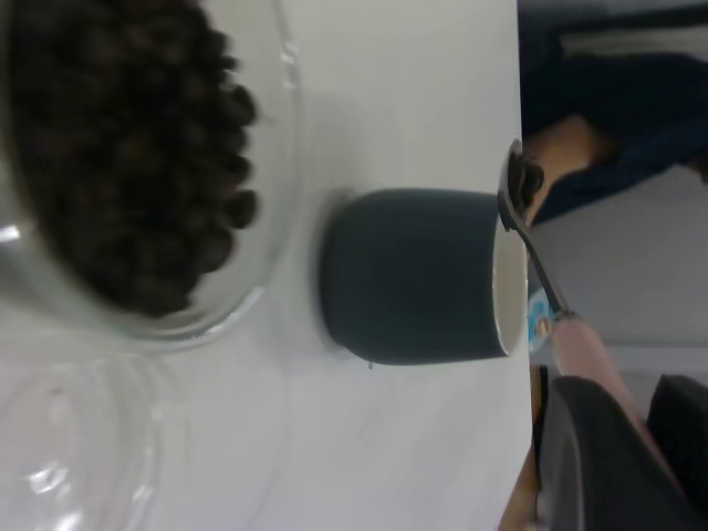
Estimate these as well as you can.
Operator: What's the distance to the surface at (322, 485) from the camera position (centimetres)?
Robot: 34.5 cm
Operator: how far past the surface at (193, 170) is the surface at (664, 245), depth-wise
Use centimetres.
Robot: 114.9 cm
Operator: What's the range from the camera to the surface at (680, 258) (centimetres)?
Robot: 128.5 cm
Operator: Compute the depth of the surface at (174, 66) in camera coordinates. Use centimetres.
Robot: 14.0 cm
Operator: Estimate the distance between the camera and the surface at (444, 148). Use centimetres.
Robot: 54.3 cm
